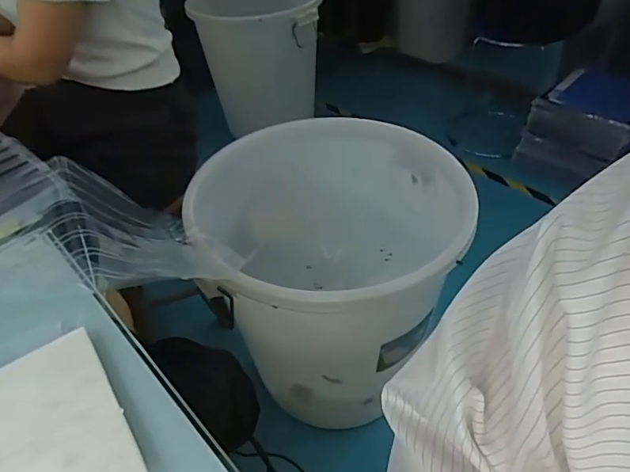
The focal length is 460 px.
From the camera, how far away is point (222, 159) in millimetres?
944

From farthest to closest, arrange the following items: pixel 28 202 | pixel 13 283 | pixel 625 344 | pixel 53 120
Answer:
pixel 53 120 > pixel 28 202 > pixel 13 283 > pixel 625 344

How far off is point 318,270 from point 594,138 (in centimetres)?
93.3

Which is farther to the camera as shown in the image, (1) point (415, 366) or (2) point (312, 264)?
(2) point (312, 264)

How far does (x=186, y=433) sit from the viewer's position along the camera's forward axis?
0.295 metres

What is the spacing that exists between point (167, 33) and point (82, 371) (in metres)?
0.778

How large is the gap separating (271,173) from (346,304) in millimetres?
441

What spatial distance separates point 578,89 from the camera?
142.9cm

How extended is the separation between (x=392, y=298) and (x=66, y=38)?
667mm

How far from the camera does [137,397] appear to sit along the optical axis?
31.1 centimetres

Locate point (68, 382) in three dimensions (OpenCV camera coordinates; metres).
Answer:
(-0.166, 0.098, 0.311)

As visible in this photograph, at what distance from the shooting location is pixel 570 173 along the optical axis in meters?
1.458

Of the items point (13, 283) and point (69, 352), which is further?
point (13, 283)

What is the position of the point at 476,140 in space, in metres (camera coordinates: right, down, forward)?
(0.615, -0.364, 1.763)

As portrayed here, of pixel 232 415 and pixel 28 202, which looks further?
pixel 232 415

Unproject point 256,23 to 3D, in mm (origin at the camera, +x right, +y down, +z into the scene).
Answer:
(-200, -722, 1568)

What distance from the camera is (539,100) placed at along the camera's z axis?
1433 mm

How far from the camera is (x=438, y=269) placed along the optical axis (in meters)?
0.677

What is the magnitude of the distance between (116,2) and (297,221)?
1.851ft

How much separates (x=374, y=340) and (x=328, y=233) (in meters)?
0.427

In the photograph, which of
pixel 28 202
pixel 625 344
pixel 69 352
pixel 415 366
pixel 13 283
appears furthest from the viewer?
pixel 28 202

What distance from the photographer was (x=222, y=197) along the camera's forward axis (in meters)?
1.009

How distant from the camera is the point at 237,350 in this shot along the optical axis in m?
0.995
